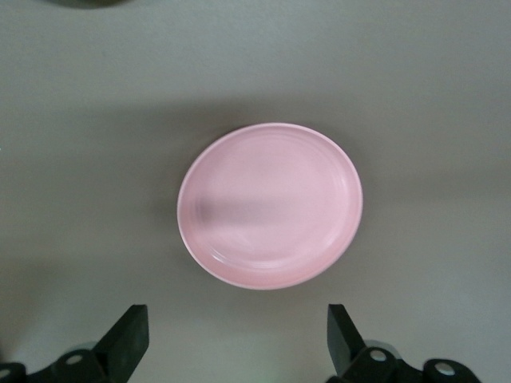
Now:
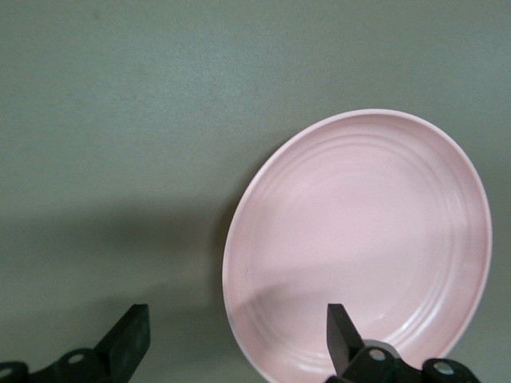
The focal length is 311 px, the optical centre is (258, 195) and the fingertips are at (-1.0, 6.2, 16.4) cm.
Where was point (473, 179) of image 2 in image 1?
[352, 172]
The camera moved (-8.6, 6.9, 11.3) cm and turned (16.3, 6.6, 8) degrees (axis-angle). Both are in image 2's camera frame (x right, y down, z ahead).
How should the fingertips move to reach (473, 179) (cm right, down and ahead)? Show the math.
Match in image 1: (352, 172)
Lens distortion: small
With the camera's turn undone = (352, 172) rotated by (-16.3, -6.6, -8) degrees = (317, 250)
Shift in x = 317 − 473 = -156 px
Pixels from centre = 317 − 258 = 59 px
Depth = (focal length × move right − pixels from centre × move ahead) ÷ shift = (311 × (-8.6) − 59 × 11.3) ÷ (-156) = (-2674.6 − 666.7) ÷ (-156) = -3341.3 ÷ (-156) = 21.4 cm
Right of the camera ≈ 15.1 cm
Down from the camera ≈ -1.1 cm
Offset = (right, down, depth) − fingertips = (15.1, -1.1, 21.4) − (-1.0, 6.2, 16.4) = (16.1, -7.3, 5.0) cm
Between the fingers? no
